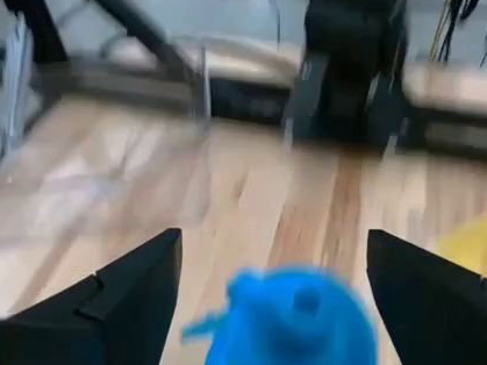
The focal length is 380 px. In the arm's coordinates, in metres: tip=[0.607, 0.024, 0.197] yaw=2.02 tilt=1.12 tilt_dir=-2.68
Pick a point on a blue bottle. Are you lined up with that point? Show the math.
Blue bottle: pixel (293, 335)
Spot straight below the gripper: (274, 280)
Gap right in the image ≈ 0.004 m
Gap up in the image ≈ -0.017 m
Image right, in the arm's axes = (cos(yaw), sin(yaw)) = (cos(2.02), sin(2.02)) = (-0.434, 0.901)
Image up, in the arm's axes = (-sin(yaw), cos(yaw)) = (-0.901, -0.434)
Move = gap right * image right + gap up * image up = 0.004 * (-0.434, 0.901) + (-0.017) * (-0.901, -0.434) = (0.014, 0.011) m
Goal = tip + move = (0.607, 0.024) + (0.014, 0.011) = (0.621, 0.035) m
Length of the move = sqrt(0.014^2 + 0.011^2) = 0.018 m
Lined up (within 0.02 m)? 0.018 < 0.02, so yes
